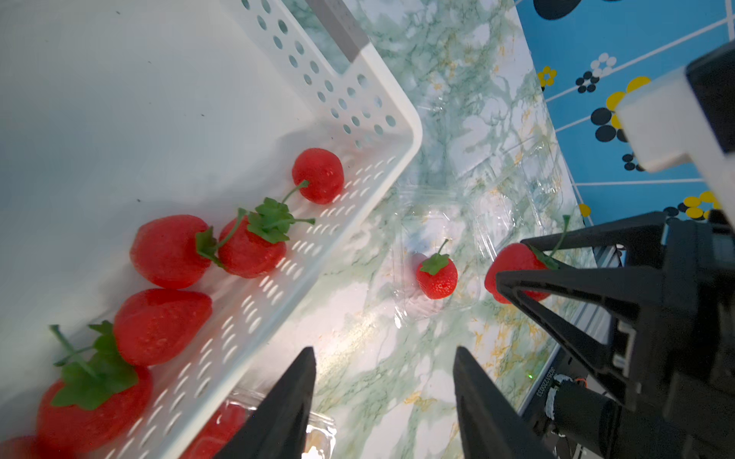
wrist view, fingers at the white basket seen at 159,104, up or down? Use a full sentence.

In this camera frame, the fingers aim at the white basket seen at 159,104 once they move up.

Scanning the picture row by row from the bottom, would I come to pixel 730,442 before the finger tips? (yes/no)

Yes.

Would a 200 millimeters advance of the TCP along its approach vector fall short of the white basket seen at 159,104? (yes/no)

No

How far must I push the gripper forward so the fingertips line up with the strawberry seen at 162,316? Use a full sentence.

Ignoring sideways offset, the strawberry seen at 162,316 is ahead of the fingertips along the gripper's axis by 39 millimeters.

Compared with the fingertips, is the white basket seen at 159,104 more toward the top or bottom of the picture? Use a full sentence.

The white basket seen at 159,104 is closer to the top edge than the fingertips.

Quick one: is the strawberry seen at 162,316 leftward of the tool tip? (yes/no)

Yes

